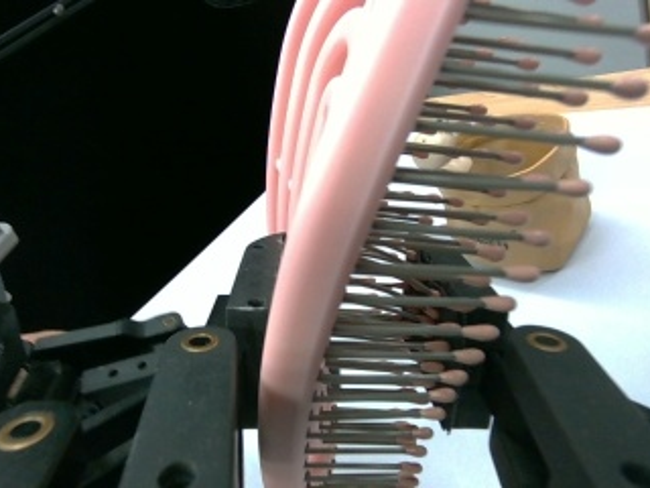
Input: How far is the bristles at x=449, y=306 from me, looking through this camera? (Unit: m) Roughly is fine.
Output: 0.08 m
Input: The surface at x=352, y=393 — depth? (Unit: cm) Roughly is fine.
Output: 8 cm
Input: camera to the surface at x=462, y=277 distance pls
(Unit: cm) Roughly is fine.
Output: 8 cm
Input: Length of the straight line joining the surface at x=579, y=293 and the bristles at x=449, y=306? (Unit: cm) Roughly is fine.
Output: 21 cm
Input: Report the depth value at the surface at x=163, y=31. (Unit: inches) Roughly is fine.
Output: 47 in
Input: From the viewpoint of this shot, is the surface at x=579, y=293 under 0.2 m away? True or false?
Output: false
